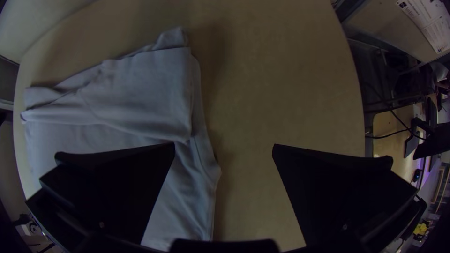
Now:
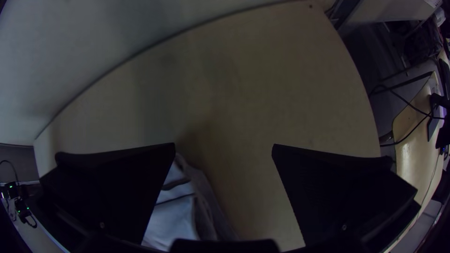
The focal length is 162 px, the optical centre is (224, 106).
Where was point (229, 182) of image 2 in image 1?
[220, 77]
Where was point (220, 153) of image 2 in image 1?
[219, 49]
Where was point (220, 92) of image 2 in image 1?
[233, 8]
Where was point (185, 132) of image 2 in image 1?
[193, 28]
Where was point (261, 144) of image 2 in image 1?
[258, 52]
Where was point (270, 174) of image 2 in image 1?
[261, 81]
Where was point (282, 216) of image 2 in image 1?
[266, 136]
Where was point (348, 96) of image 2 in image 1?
[337, 50]
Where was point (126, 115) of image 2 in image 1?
[140, 11]
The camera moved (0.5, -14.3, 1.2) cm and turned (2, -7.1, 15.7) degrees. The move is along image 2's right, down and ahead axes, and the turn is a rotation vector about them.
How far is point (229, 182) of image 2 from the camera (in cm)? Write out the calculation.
In image 1: (220, 77)
Lens distortion: too large to triangulate
Estimated depth ~ 21.4 cm
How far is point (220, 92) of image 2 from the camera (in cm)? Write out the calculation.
In image 1: (233, 8)
Lens distortion: too large to triangulate
Estimated depth ~ 23.4 cm
